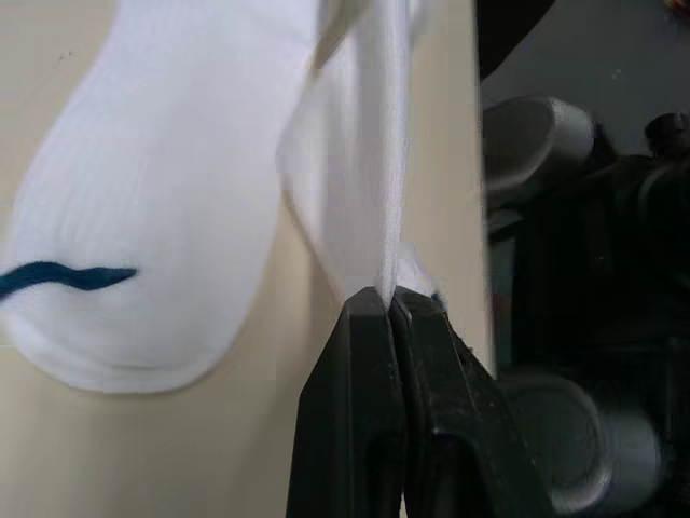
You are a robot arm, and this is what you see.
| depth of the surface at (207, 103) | 16.4 centimeters |
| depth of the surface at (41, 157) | 14.2 centimeters |
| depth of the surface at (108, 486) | 11.2 centimeters |
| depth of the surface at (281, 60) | 18.1 centimeters |
